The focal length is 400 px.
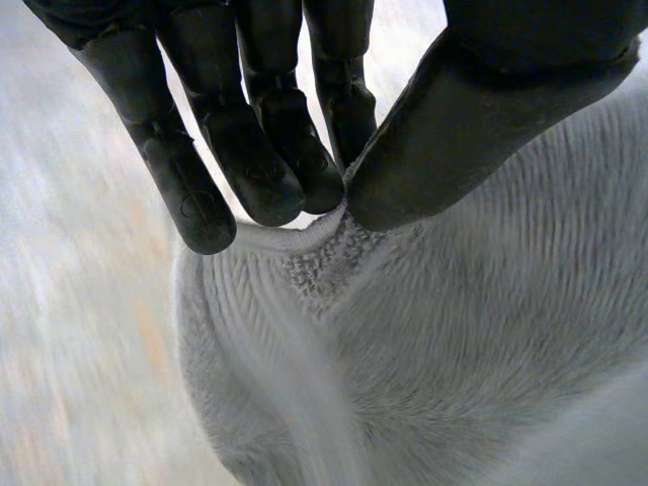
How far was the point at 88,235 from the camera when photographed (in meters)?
0.569

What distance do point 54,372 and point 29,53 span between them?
0.641m

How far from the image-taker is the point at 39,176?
2.022 feet

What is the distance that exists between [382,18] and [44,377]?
0.864 metres

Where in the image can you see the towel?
(456, 334)

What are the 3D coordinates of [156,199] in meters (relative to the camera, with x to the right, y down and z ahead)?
(-0.257, -0.071, 0.604)

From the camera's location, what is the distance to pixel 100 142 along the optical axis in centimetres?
65.6

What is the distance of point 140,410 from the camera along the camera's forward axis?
0.460m

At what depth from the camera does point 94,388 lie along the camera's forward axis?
0.470 meters

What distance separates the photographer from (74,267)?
54.3 centimetres

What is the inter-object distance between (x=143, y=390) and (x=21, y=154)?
45.2 cm

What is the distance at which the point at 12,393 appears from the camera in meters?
0.463

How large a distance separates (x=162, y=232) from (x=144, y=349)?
17.1 centimetres

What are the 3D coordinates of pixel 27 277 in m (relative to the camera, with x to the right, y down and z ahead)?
(-0.402, 0.043, 0.533)

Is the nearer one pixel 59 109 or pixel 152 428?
pixel 152 428

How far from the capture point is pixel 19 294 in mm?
521

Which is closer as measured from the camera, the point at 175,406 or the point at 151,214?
the point at 175,406

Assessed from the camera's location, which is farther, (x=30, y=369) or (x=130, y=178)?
(x=130, y=178)
